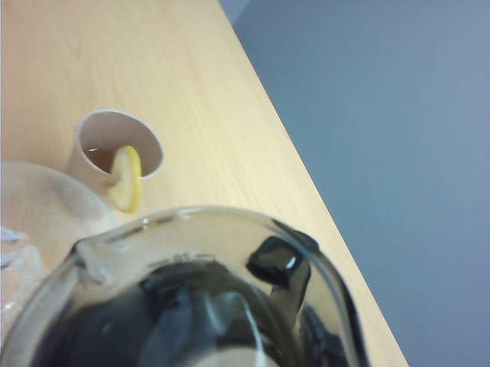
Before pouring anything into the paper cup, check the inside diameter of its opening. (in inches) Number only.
2.8
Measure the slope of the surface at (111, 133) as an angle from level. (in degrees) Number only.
87
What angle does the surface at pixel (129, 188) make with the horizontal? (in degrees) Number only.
90
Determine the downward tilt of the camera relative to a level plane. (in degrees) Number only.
37
